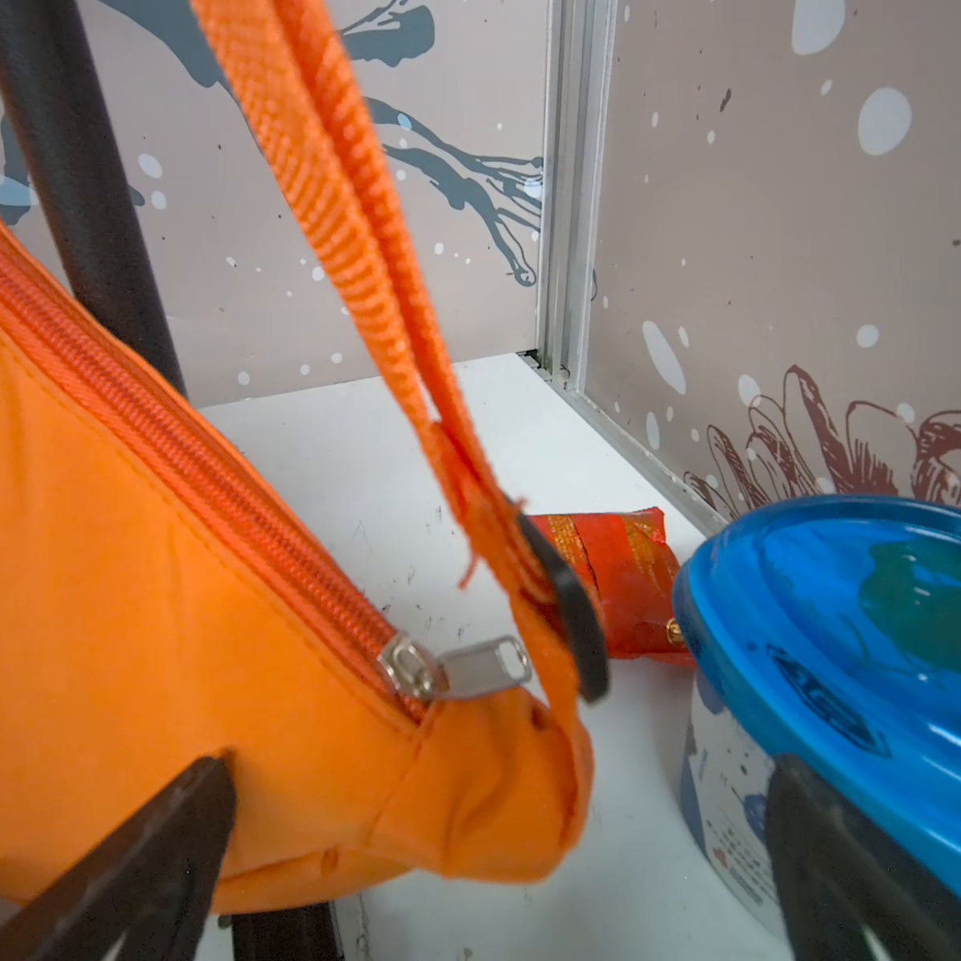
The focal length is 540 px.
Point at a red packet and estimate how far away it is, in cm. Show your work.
Pixel: (615, 548)
Endpoints: (600, 514), (621, 658)
Apparent span = sqrt((621 - 600)**2 + (658 - 514)**2) = 146 px
Physical span ~ 7.4 cm
Depth = focal length * physical span / apparent span = 540 * 7.4 / 146 = 27.4 cm
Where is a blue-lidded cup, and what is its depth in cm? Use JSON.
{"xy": [903, 649], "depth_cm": 14.3}
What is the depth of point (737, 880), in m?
0.171
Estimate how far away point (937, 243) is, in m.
0.220
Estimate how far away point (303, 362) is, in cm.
48.2
